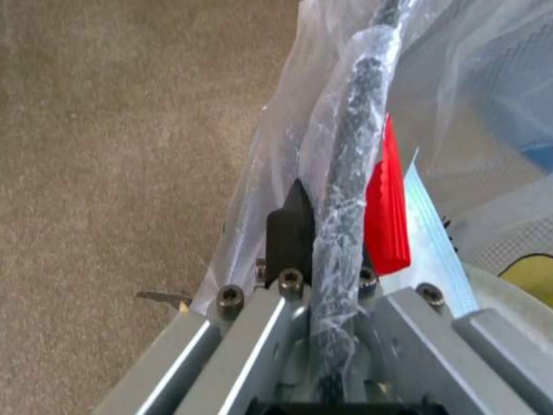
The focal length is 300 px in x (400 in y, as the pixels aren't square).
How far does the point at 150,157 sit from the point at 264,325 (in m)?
0.415

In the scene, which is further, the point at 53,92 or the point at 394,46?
the point at 53,92

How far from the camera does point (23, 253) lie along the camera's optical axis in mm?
357

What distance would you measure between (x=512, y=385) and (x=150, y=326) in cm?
38.1

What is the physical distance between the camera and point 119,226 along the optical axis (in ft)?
1.317

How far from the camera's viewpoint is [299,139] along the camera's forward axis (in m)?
0.139

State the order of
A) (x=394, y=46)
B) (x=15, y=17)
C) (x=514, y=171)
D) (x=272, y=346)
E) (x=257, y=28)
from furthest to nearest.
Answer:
(x=257, y=28) → (x=15, y=17) → (x=514, y=171) → (x=394, y=46) → (x=272, y=346)

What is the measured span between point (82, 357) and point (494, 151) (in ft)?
1.393

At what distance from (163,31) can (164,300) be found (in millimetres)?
358

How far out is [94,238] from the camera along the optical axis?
0.387 m

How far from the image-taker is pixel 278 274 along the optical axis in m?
0.115

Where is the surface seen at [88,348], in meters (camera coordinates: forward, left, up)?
(0.347, 0.218, -0.122)

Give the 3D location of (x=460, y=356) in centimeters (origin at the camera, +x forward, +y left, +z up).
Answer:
(7.0, -4.3, -2.6)

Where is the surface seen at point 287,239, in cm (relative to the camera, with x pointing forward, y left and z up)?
(11.9, -0.4, -0.9)

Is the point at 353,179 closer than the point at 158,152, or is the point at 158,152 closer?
the point at 353,179

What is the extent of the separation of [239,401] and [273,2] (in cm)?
69.6

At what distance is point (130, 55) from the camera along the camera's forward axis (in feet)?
1.618

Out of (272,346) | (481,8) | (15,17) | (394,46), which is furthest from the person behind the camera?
(15,17)

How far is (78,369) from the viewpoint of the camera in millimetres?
338

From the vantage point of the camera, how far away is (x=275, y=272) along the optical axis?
0.115m

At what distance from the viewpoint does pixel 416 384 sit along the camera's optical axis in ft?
0.257

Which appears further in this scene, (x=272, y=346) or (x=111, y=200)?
(x=111, y=200)

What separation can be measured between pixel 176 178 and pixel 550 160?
415 mm
